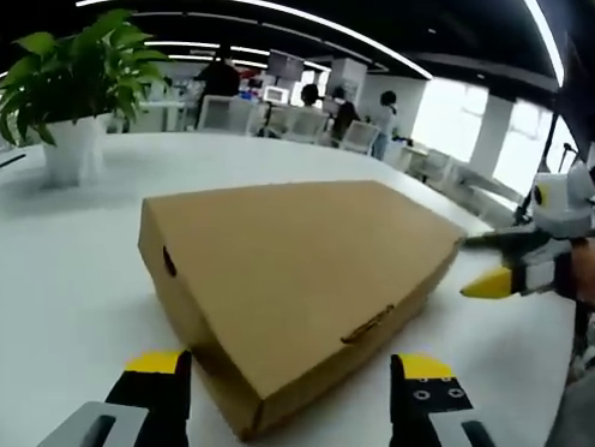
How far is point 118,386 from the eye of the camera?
0.059 metres

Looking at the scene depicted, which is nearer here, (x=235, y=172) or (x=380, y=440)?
(x=380, y=440)

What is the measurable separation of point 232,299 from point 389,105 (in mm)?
3627

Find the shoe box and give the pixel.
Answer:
[302, 270]

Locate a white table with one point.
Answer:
[14, 270]

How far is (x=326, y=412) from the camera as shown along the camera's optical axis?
140 mm

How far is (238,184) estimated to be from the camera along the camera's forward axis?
482 millimetres

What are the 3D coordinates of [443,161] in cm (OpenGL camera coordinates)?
(263.4, 114.2, -397.3)

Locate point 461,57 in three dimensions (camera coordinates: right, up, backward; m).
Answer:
(2.755, 2.831, -2.926)

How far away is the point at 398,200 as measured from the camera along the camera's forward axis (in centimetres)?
28.6

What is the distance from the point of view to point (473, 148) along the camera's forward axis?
371.6cm

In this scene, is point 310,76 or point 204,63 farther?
point 310,76

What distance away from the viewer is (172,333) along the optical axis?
0.170 m

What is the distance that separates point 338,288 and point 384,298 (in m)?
0.026

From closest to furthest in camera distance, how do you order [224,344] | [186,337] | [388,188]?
[224,344] → [186,337] → [388,188]

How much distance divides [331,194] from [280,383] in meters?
0.191

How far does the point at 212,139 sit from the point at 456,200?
450.1cm

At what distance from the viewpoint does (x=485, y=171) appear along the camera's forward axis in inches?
140.37

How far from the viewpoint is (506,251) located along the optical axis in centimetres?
22.1
